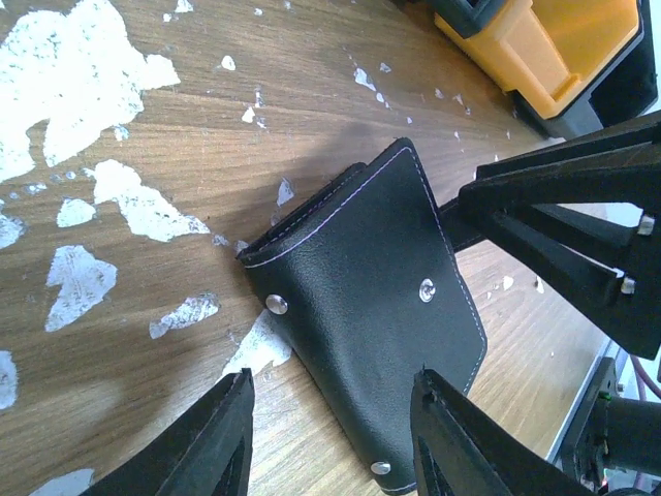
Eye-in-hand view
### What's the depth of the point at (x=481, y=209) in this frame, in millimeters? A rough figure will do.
154

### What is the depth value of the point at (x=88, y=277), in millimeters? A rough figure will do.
89

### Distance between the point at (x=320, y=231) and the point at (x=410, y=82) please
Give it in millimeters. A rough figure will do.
120

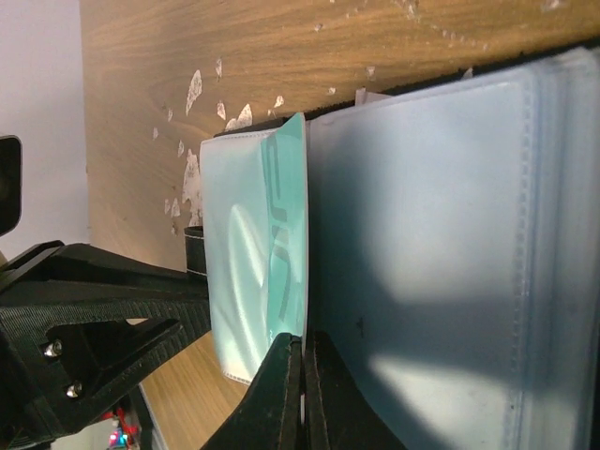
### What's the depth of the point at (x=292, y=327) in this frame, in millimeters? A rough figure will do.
106

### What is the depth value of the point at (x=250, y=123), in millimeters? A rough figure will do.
147

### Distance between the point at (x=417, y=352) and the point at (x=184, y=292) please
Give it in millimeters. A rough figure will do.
109

